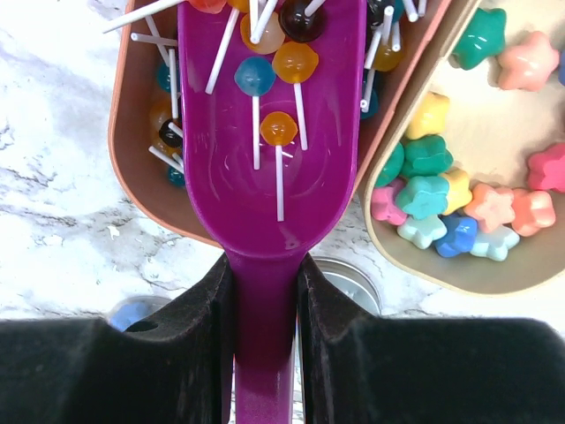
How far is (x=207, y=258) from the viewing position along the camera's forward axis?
214 mm

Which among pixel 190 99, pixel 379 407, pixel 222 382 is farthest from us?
pixel 190 99

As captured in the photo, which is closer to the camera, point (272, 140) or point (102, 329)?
point (102, 329)

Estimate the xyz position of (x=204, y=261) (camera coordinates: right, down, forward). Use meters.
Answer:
(-0.050, 0.029, 0.216)

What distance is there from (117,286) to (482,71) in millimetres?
241

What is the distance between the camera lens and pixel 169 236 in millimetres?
209

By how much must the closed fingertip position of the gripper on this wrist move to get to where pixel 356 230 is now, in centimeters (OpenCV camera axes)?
(4.7, -1.1, 5.1)

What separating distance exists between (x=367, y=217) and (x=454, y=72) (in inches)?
3.04

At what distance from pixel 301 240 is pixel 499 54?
119 millimetres

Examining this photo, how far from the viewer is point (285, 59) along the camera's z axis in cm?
11.7

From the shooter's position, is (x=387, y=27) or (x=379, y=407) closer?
(x=379, y=407)

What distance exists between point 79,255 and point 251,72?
0.569 ft

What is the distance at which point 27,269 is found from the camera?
22.8cm

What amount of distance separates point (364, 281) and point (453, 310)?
0.065m

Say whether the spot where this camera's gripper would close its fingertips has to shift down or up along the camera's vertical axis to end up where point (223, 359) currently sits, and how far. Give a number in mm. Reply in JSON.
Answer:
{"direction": "down", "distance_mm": 19}

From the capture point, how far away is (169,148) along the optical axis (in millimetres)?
158

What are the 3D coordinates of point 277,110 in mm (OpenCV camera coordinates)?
(-3, -40, 133)

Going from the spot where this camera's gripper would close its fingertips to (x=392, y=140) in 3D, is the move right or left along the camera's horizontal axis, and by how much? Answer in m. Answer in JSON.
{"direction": "right", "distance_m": 0.047}

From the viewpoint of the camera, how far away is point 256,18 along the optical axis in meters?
0.108

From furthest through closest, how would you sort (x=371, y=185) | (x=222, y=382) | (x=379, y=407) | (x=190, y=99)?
1. (x=371, y=185)
2. (x=190, y=99)
3. (x=222, y=382)
4. (x=379, y=407)

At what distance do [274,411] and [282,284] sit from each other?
0.055 m

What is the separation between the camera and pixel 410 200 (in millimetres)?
158

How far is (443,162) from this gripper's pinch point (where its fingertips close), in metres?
0.089

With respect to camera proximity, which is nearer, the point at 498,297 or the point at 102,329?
the point at 102,329

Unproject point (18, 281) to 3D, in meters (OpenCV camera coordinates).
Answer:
(-0.182, 0.045, 0.233)

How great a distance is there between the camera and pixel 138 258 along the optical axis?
218 mm

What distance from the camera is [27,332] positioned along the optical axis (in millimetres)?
33
